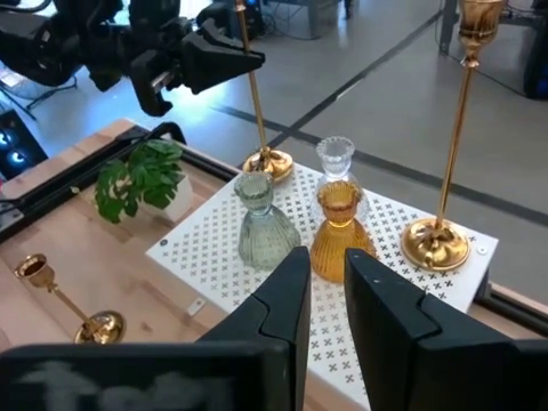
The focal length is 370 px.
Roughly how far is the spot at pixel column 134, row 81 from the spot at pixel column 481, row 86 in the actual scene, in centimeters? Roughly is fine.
~260 cm

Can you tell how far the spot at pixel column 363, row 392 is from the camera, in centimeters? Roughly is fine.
~28 cm

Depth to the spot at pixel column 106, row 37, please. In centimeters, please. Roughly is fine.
~41 cm

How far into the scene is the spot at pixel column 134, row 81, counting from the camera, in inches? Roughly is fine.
~14 in

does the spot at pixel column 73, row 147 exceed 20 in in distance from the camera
Yep

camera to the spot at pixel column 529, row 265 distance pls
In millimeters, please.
~1404 mm

